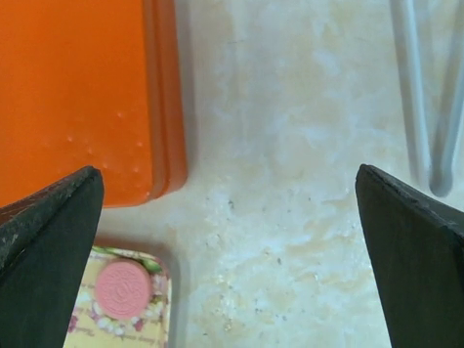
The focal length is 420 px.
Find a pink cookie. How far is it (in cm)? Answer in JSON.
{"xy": [123, 280], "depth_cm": 32.6}
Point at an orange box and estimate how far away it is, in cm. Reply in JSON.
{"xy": [3, 73], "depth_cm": 28.0}
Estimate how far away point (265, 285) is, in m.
0.32
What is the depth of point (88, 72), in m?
0.27
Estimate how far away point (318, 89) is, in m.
0.33
